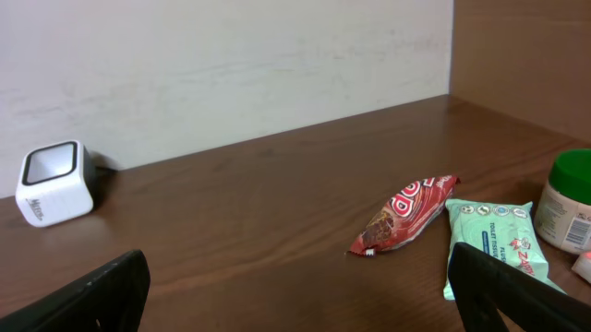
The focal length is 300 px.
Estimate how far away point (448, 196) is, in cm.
35.8
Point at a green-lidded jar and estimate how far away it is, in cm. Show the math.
Pixel: (568, 200)
Edges: (562, 152), (562, 249)
Size in the image = 249 - 152 = 97 px
Actual size ~ 9.4 cm
Distance = focal length * actual size / size in the image = 300 * 9.4 / 97 = 29.1 cm
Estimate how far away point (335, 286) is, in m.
0.29
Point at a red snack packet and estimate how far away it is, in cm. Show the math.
Pixel: (404, 214)
Edges: (389, 200), (421, 231)
Size in the image = sqrt((421 - 389)**2 + (231 - 200)**2) = 45 px
Actual size ~ 4.8 cm
Distance = focal length * actual size / size in the image = 300 * 4.8 / 45 = 32.0 cm
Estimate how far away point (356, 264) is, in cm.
31.2
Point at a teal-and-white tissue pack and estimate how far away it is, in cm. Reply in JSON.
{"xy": [495, 242], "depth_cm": 28.3}
